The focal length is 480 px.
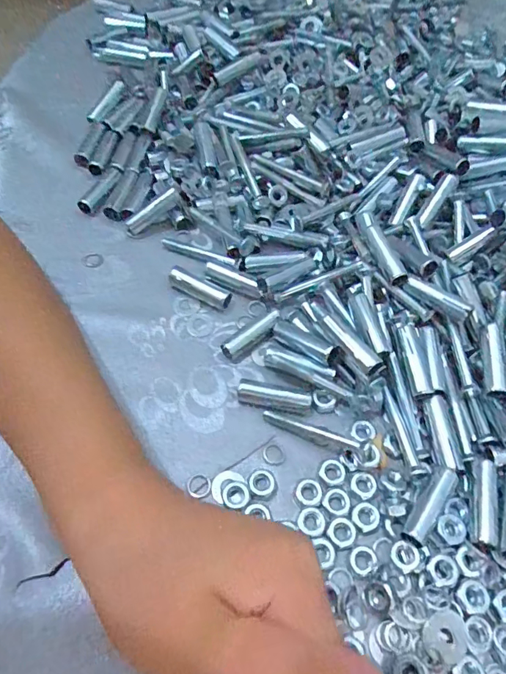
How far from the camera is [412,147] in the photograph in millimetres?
335

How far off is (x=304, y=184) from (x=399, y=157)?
71 mm

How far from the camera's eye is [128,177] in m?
0.337

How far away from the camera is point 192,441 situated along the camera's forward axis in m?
0.244

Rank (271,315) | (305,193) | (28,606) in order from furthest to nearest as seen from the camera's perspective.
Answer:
1. (305,193)
2. (271,315)
3. (28,606)

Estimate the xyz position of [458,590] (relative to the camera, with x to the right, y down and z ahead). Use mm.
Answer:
(88, 108, 206)

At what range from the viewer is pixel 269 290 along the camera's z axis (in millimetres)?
284

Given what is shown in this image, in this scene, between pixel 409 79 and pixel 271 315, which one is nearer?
pixel 271 315

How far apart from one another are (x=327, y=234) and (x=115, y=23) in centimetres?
30.4

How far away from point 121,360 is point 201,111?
0.206 m

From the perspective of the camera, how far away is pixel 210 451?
0.242m

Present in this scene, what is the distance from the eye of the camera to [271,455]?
0.793 feet

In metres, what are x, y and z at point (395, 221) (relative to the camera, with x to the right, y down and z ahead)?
(0.095, -0.077, 0.320)

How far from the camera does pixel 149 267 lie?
0.984 ft

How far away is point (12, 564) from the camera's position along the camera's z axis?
208mm

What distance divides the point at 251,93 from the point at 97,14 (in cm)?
19.8

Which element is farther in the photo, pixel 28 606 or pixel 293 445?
pixel 293 445

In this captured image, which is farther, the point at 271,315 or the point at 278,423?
the point at 271,315

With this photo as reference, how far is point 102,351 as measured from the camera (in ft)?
0.887

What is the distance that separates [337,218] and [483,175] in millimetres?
97

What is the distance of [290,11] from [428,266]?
27.5cm

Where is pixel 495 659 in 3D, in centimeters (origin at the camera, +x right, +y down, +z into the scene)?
(9.9, 13.2, 19.7)

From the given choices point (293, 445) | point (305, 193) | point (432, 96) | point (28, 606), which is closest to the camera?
point (28, 606)
